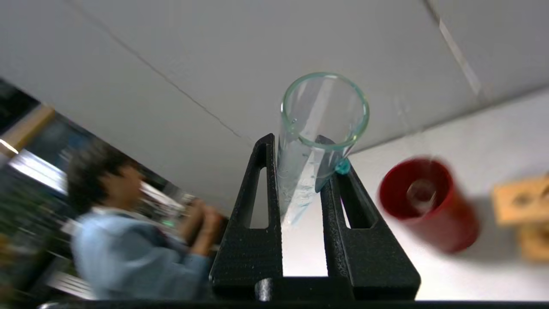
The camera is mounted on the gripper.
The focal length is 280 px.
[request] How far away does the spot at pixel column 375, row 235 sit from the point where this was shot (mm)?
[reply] ~78 mm.
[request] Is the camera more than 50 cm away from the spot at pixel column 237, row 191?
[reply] Yes.
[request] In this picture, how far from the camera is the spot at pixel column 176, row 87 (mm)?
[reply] ~549 mm.
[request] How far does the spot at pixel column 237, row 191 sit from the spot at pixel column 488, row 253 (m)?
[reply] ~0.633 m.
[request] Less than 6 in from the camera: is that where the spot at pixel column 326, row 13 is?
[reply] No.
